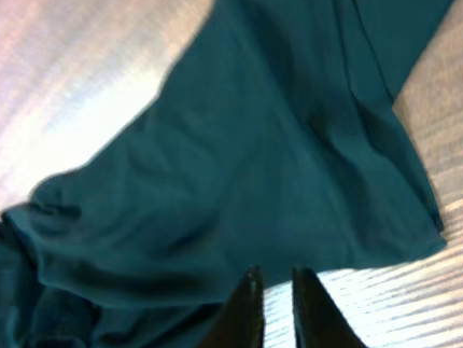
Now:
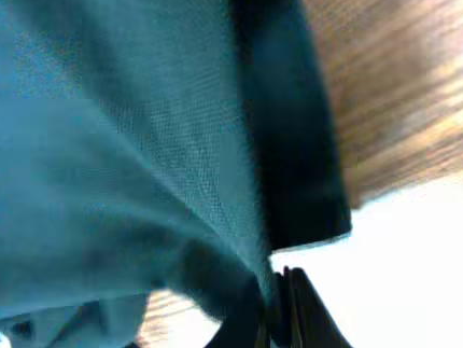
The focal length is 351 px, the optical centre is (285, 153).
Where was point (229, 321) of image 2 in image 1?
on the gripper
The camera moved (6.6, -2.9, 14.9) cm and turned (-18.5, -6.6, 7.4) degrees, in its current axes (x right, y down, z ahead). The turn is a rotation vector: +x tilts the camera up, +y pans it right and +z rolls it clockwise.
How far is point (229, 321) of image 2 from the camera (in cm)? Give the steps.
Same point in image 1: it moves with the camera, so can't triangulate
Depth by eye: about 6.3 cm
